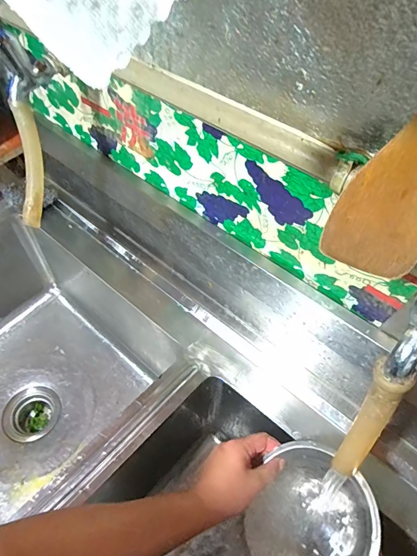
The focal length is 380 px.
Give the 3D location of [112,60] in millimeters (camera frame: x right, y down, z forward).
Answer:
(-38, -85, 156)

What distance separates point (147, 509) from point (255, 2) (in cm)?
45.7

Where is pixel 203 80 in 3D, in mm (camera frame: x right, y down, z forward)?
(-6, -208, 423)

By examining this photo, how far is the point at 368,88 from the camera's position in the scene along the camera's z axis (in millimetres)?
309

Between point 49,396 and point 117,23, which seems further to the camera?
point 49,396

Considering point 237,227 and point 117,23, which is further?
point 237,227

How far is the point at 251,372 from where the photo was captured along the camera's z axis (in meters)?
0.547

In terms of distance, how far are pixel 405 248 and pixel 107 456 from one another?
0.407m

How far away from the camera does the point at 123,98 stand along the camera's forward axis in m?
0.531

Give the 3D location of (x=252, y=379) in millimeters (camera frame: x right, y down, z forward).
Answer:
(64, 148, 542)

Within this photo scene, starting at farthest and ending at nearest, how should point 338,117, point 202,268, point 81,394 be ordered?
point 81,394
point 202,268
point 338,117

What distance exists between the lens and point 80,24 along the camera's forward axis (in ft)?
0.479

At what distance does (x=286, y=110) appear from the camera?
0.372 meters

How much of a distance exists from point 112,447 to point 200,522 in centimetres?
15.6

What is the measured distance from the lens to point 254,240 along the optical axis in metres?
0.518

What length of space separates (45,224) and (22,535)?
641 mm

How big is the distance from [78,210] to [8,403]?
1.357ft

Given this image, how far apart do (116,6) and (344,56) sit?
8.85 inches

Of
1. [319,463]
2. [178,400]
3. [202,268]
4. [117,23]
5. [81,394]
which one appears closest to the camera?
[117,23]

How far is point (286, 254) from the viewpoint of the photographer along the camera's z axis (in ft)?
1.604

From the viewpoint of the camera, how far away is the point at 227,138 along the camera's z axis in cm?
44.2

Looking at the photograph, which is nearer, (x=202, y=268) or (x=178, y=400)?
(x=178, y=400)

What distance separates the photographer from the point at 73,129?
694 mm
